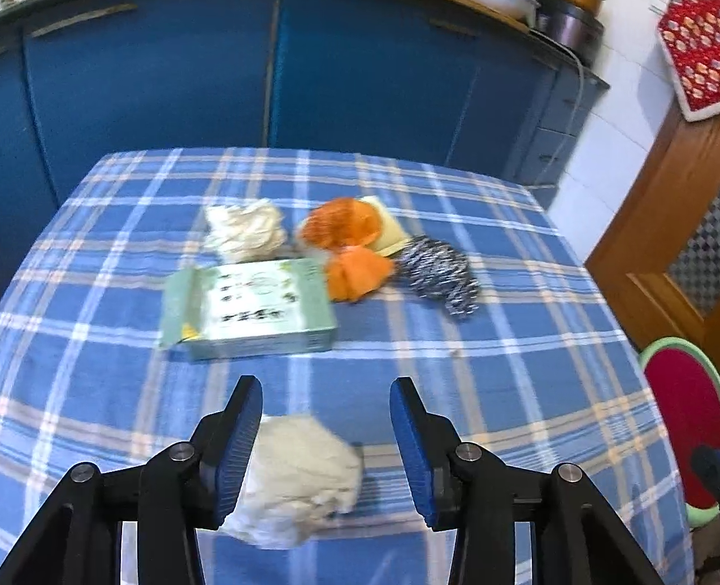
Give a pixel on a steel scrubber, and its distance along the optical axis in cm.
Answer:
(442, 270), 23.1 cm

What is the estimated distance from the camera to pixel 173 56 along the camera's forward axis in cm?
35.7

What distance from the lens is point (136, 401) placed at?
0.524 ft

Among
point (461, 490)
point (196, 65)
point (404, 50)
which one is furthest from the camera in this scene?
point (404, 50)

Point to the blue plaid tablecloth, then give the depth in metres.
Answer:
[507, 360], 0.230 metres

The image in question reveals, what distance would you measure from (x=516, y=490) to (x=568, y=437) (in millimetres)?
178

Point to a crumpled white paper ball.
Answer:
[300,479]

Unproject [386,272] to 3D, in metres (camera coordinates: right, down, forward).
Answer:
(0.019, -0.014, 0.245)

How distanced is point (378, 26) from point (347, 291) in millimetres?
521

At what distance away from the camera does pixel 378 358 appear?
21.4cm

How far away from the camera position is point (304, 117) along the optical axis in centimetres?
55.1

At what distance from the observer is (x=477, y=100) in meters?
0.721

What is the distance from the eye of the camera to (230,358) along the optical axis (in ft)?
0.631

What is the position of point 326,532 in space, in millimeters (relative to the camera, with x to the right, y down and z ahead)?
(-14, 115, 138)

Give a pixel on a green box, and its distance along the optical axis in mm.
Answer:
(258,307), 191 mm

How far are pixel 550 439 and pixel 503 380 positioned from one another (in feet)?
0.177

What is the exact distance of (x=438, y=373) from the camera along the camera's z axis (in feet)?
0.701

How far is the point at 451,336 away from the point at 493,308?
0.053 m

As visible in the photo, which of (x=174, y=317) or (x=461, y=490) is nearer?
(x=461, y=490)

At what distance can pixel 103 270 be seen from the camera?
0.702 feet

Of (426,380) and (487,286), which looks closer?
(426,380)
